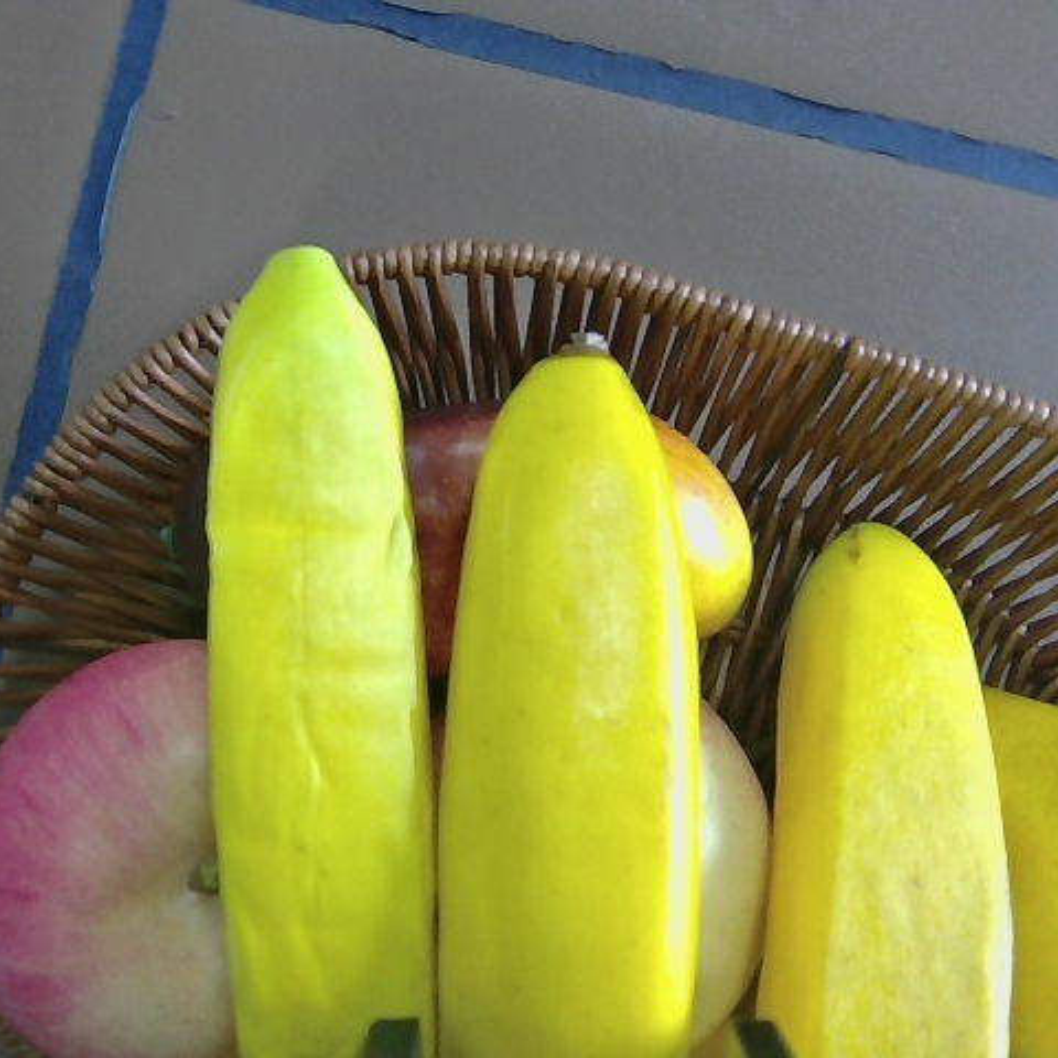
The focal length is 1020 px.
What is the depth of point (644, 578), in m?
0.160
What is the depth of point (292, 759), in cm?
15.5
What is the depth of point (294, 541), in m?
0.163
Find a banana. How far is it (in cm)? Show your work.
Position in the image: (571, 794)
Opposite edges: (448, 702), (697, 702)
Size in pixels = 697 − 448 = 249 px
Actual size ≈ 3.9 cm
Distance from the camera = focal length × actual size ÷ size in pixels = 1020 × 3.9 ÷ 249 = 16.0 cm
